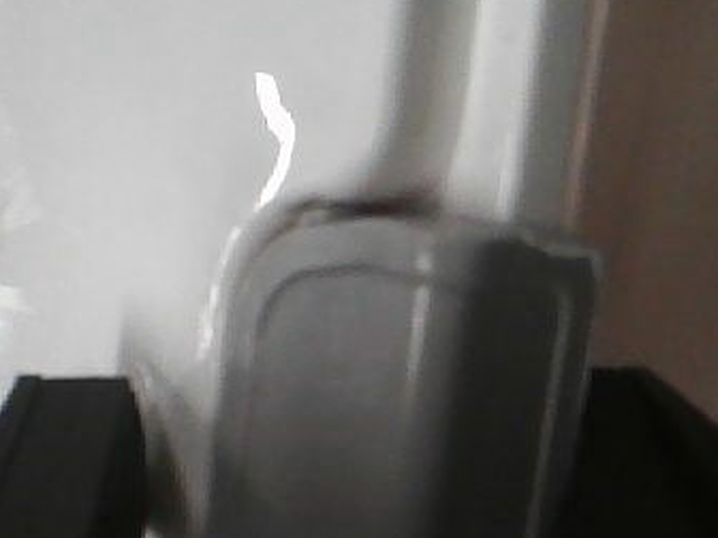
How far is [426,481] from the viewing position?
8.6cm

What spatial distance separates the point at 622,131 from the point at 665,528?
4.3 cm

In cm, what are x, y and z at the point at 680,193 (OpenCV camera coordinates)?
(3.8, -0.9, 12.8)

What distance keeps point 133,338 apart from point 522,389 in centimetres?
5.1

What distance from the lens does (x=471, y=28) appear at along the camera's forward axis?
0.295ft

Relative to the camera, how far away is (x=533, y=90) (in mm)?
88

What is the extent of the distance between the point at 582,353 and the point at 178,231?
47 millimetres

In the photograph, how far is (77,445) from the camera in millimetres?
90

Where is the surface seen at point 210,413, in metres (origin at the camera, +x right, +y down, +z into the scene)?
(-0.014, 0.014, 0.104)

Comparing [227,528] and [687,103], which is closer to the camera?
[227,528]

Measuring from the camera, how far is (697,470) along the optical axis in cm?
8.9

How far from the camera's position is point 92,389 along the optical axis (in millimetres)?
98

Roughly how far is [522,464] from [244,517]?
27 millimetres

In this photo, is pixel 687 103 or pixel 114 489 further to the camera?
pixel 687 103

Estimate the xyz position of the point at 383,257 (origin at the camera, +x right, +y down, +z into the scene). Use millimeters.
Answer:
(2, -1, 87)

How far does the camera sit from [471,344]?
83 mm

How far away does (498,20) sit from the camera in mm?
89

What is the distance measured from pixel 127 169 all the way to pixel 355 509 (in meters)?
0.05

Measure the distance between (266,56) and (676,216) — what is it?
57 mm

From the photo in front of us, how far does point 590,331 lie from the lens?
0.09 metres

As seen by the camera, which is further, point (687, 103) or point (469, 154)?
point (687, 103)
